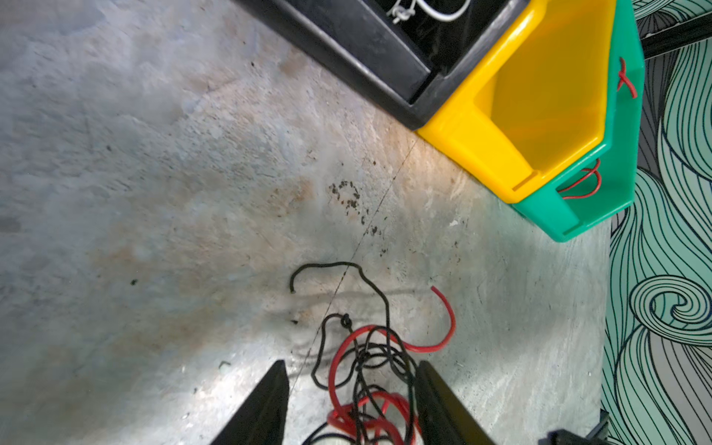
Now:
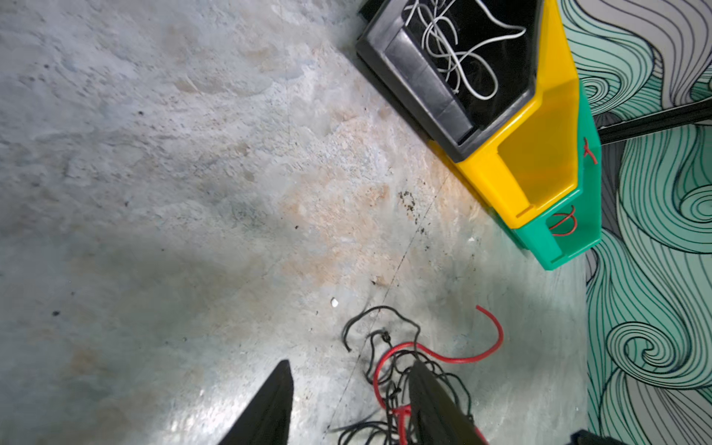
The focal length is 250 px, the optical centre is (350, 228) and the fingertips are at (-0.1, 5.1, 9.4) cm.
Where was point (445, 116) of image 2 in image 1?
[380, 59]
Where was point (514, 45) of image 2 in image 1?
out of view
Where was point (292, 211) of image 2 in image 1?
[121, 260]
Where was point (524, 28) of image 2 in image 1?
out of view
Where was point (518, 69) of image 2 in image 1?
out of view
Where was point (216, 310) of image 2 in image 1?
out of view
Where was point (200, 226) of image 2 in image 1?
out of view
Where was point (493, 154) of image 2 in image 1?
[469, 109]
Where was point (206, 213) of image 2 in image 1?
out of view
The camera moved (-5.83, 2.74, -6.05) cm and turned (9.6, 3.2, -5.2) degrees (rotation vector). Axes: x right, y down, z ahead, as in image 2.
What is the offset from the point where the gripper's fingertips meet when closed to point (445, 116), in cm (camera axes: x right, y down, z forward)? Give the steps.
Match in image 1: (380, 59)
Lens distortion: small
With the camera's turn undone = (380, 59) rotated by (-9.6, -3.2, 5.2) degrees = (376, 117)
Parallax in x = 376 − 445 = -69 px
Pixels from centre = 376 − 350 = 26 px
Depth = (focal length × move right − pixels from centre × move ahead) ÷ parallax = (250 × (-5.83) − 26 × (-6.05)) ÷ (-69) = (-1457.5 − (-157.3)) ÷ (-69) = -1300.2 ÷ (-69) = 18.8 cm
Right of the camera ≈ 7.1 cm
Down from the camera ≈ -7.9 cm
Offset = (right, down, depth) − fingertips = (7.1, -7.9, 18.8) − (-0.1, 5.1, 9.4) = (7.2, -13.0, 9.4) cm
Between the fingers? no
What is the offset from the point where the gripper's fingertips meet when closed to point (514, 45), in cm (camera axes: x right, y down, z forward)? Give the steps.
Match in image 1: out of view, so can't triangulate
Depth by eye ≈ 20.5 cm
Right of the camera ≈ 13.5 cm
Down from the camera ≈ -14.1 cm
Offset = (right, down, depth) − fingertips = (13.5, -14.1, 20.5) − (-0.1, 5.1, 9.4) = (13.6, -19.2, 11.1) cm
Between the fingers? no
